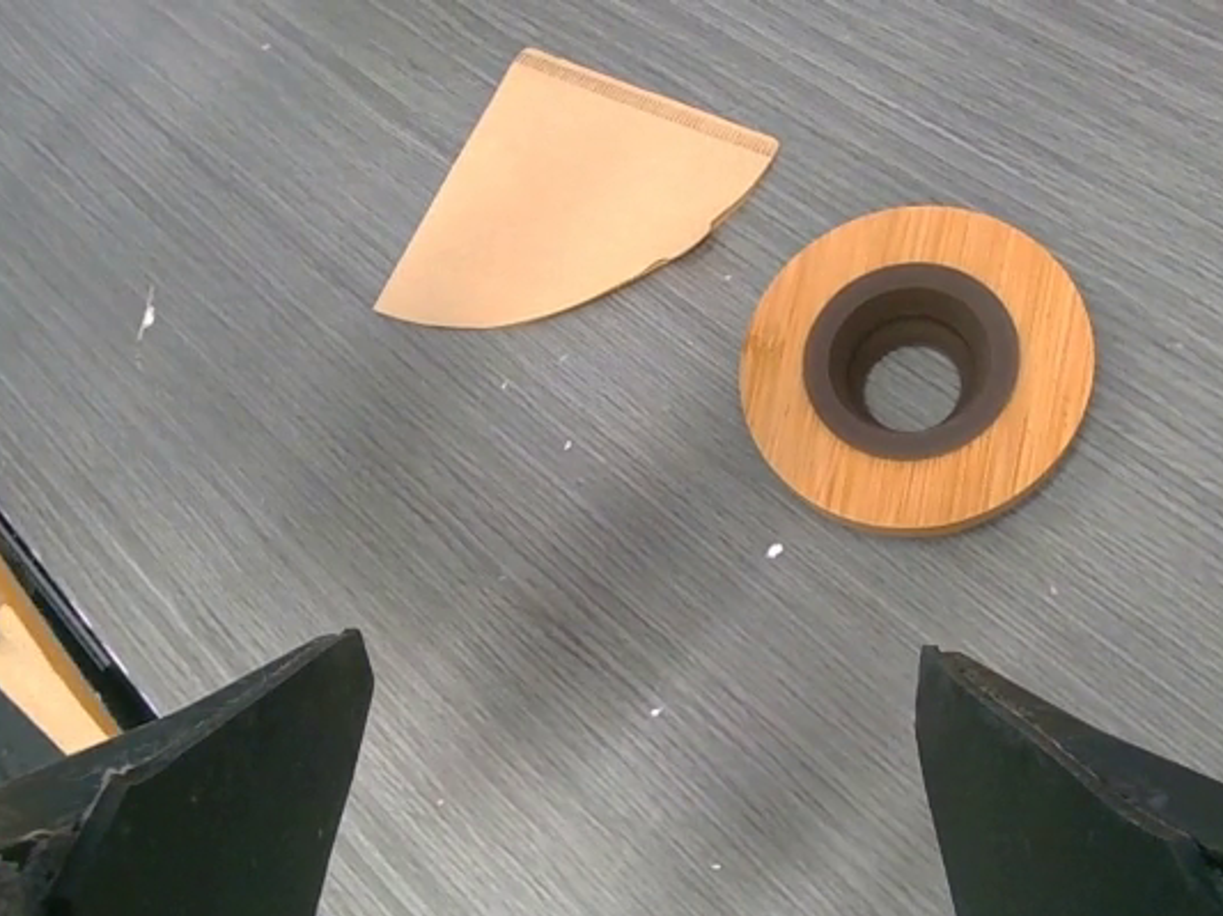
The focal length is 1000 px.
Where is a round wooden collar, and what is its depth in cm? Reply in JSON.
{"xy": [930, 276], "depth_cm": 29.0}
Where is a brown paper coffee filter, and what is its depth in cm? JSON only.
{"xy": [597, 177], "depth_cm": 35.6}
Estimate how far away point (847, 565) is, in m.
0.303
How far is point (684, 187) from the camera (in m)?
0.345
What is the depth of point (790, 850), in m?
0.290
